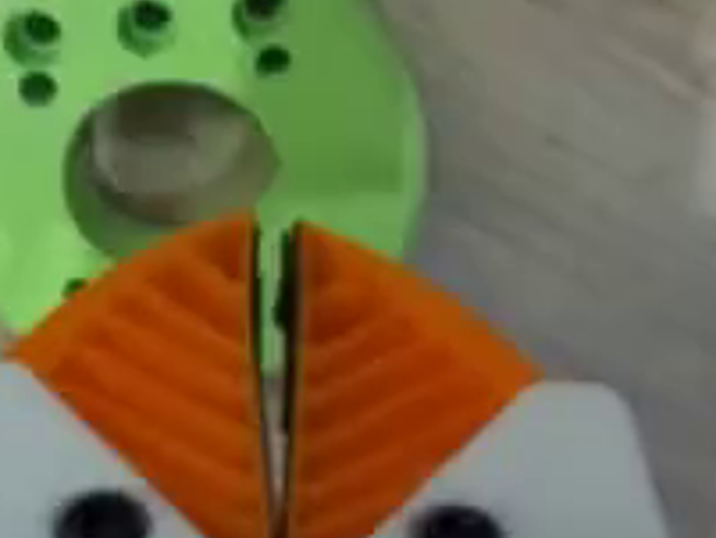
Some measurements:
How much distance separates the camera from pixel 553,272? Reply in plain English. I'd estimate 25.8 cm.
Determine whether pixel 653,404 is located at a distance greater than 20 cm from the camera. yep
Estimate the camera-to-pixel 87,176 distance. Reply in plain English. Approximately 23.6 cm.
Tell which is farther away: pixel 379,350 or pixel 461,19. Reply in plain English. The more distant is pixel 461,19.
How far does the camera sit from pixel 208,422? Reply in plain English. 16.3 cm or so.
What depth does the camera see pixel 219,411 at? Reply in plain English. Approximately 16.5 cm.
